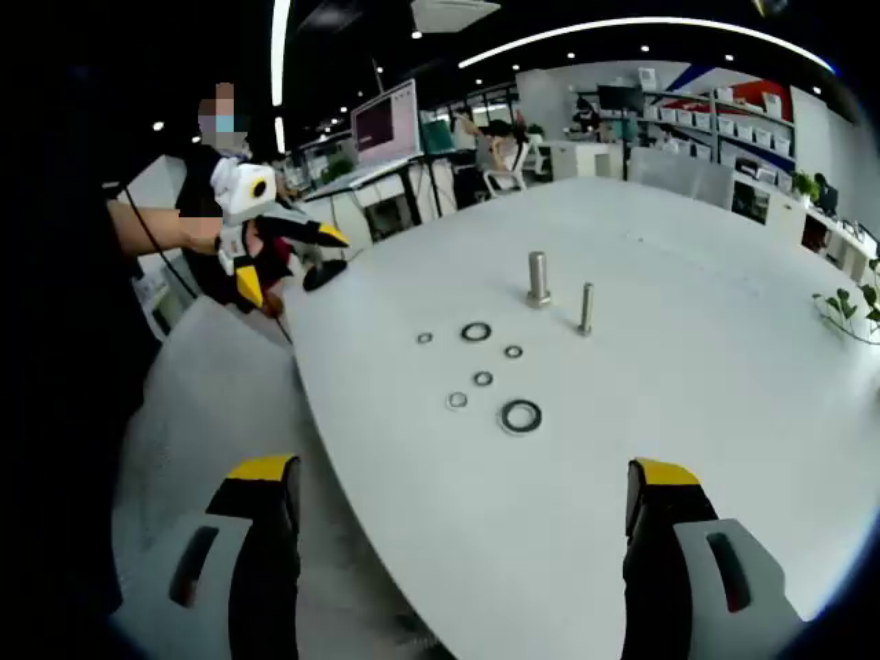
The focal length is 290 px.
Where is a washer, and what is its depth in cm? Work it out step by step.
Location: (514, 404)
Edges: (499, 416), (541, 416)
Size in the image = 541 − 499 = 42 px
Actual size ≈ 3.5 cm
Distance from the camera = focal length × actual size / size in the image = 290 × 3.5 / 42 = 24.2 cm
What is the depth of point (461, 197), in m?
2.523
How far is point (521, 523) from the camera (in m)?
0.163
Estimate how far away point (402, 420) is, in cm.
25.4
